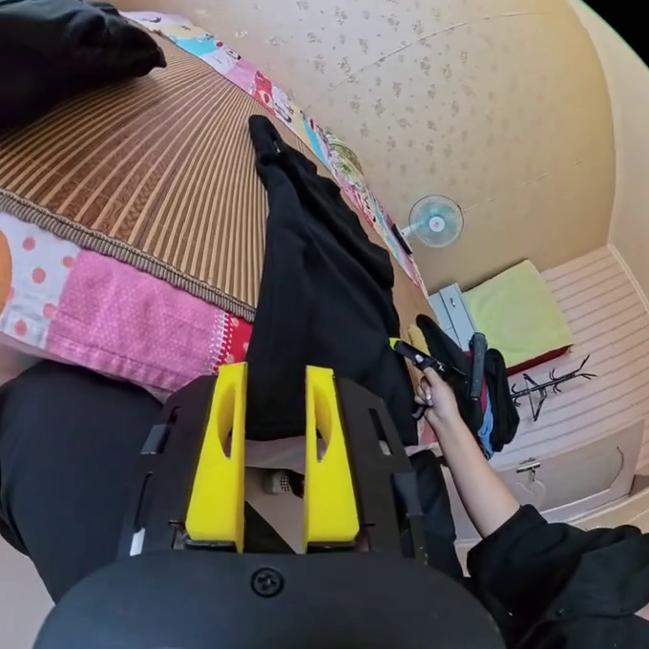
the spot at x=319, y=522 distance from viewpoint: 5.6 centimeters
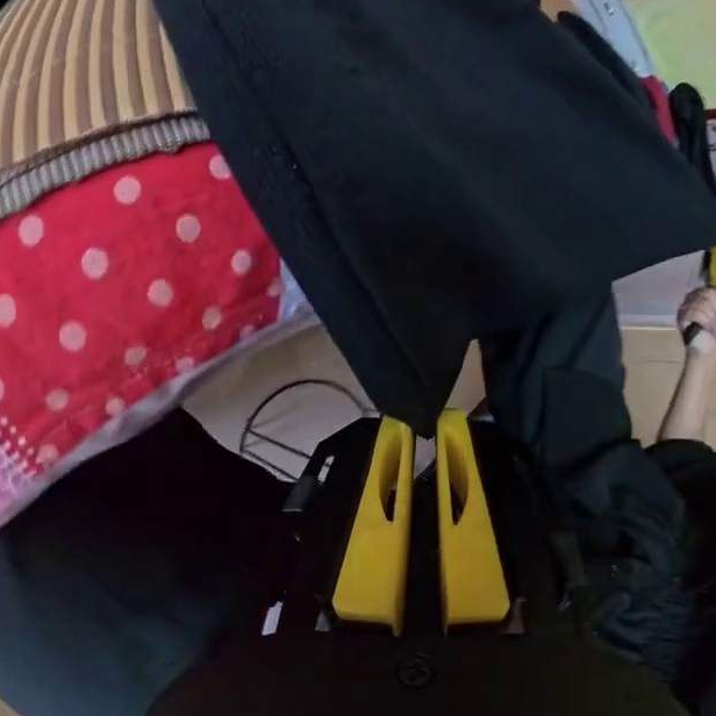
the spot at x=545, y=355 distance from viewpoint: 30.2 centimeters
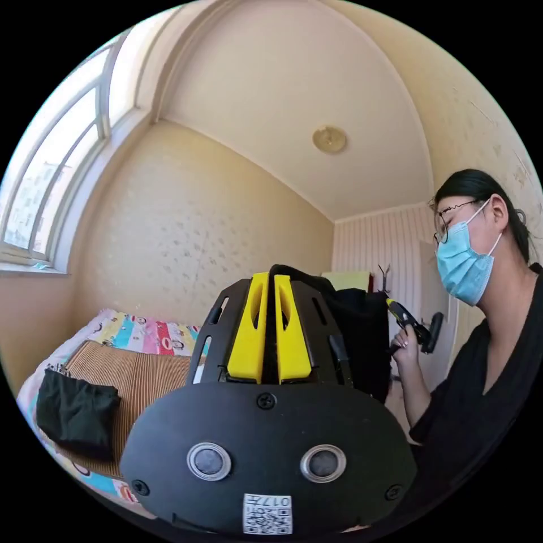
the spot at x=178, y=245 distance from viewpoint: 159.9 centimeters
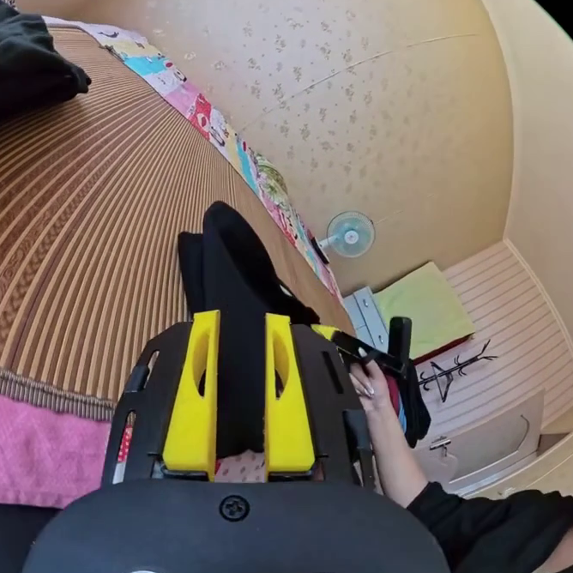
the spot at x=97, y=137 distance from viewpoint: 26.7 centimeters
